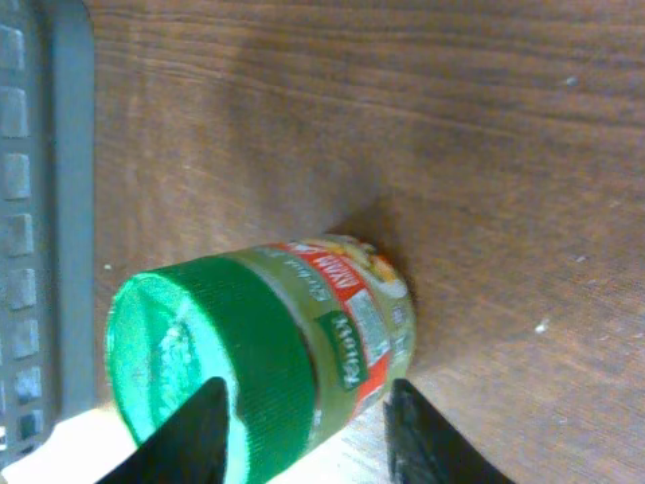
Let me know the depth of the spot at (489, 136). 5.4 inches
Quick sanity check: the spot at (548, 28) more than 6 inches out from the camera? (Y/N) N
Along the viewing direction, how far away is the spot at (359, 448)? 7.3 inches
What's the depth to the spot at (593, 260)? 4.9 inches
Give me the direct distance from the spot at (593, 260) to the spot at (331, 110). 4.1 inches
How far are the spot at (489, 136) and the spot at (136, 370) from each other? 5.0 inches
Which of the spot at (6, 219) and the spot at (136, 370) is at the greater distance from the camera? the spot at (6, 219)
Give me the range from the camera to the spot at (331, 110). 6.8 inches
